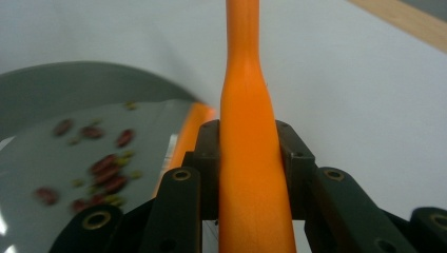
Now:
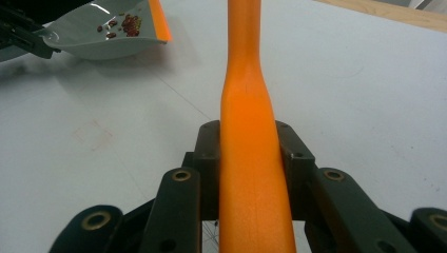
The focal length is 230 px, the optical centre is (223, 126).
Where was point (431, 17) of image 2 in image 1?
out of view
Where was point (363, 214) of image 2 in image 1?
on the gripper
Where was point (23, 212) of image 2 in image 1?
out of view
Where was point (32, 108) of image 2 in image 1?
out of view
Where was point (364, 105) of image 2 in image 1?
out of view
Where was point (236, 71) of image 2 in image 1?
moved
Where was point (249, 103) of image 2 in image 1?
moved
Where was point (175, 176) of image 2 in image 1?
on the gripper
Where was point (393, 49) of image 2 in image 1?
out of view
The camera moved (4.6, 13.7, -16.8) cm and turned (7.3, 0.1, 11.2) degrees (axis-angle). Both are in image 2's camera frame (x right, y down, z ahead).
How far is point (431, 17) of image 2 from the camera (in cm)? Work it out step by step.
In image 1: out of view, so can't triangulate
Estimated depth ≈ 35.7 cm
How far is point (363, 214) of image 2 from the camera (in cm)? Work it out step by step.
In image 1: it moves with the camera, so can't triangulate
Estimated depth ≈ 5.4 cm
